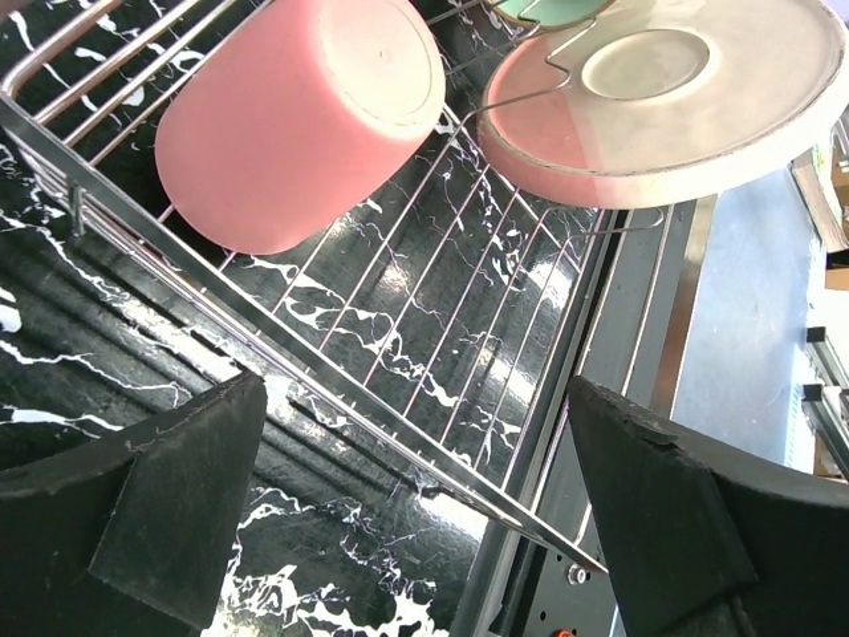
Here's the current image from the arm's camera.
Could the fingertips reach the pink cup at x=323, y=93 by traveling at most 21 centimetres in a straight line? yes
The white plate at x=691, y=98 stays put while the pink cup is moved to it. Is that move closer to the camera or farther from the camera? farther
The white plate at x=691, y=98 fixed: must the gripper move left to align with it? no
